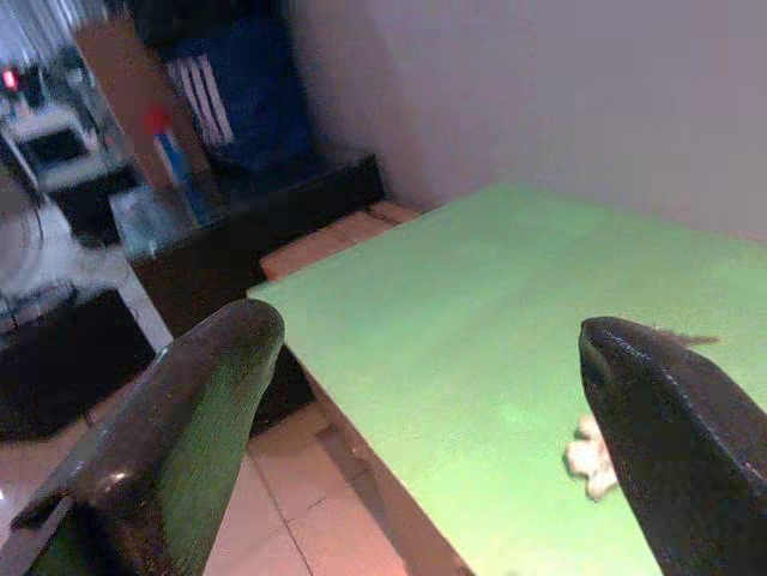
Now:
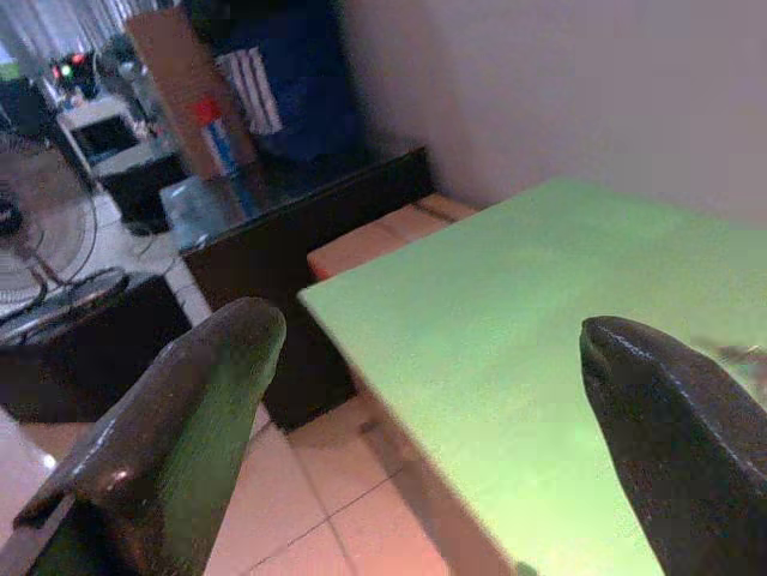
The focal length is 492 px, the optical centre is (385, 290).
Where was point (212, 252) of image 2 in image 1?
[164, 262]
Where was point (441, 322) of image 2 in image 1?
[385, 318]
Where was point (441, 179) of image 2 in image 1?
[391, 185]
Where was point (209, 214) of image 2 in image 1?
[161, 223]
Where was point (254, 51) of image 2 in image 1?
[204, 61]
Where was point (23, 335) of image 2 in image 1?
out of view
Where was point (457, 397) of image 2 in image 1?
[397, 387]
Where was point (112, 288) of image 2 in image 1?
[60, 303]
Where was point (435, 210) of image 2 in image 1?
[384, 214]
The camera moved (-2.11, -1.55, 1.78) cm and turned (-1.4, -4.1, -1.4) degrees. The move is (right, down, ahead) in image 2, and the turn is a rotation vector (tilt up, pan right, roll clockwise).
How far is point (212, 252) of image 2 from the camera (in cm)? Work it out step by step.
In image 1: (164, 262)
Lens distortion: small
With the camera's turn undone = (164, 262) rotated by (1.4, 4.1, 1.4) degrees = (206, 246)
Shift in x = 206 - 212 = -6 px, too small to triangulate
Depth by eye ~ 86.2 cm
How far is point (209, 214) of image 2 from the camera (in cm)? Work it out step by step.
In image 1: (161, 223)
Lens distortion: small
With the camera's turn undone = (161, 223) rotated by (1.4, 4.1, 1.4) degrees = (203, 208)
Shift in x = 203 - 209 = -6 px, too small to triangulate
Depth by eye ~ 96.7 cm
